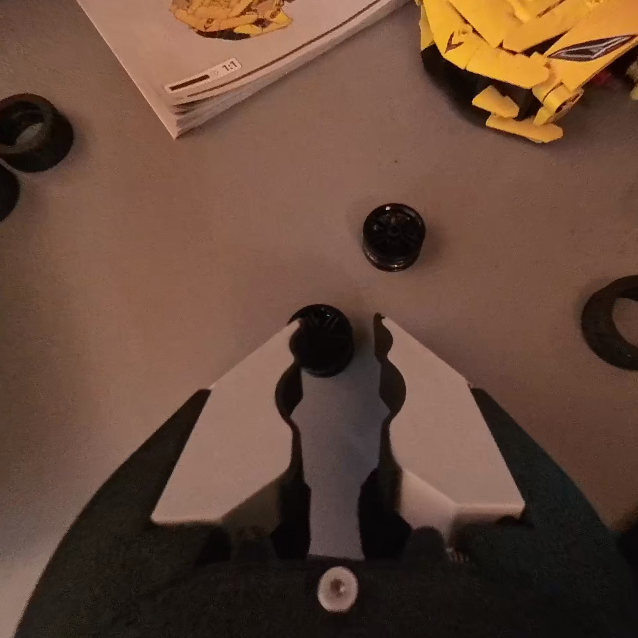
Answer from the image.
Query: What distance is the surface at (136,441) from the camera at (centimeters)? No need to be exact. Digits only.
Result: 17
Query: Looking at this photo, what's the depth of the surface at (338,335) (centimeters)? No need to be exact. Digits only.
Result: 15
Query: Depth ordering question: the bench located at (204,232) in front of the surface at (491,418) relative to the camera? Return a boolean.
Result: False
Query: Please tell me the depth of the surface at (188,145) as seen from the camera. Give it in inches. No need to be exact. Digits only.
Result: 9
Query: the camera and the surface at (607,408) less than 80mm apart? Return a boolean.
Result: False
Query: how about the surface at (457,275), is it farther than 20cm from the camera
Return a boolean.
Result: False
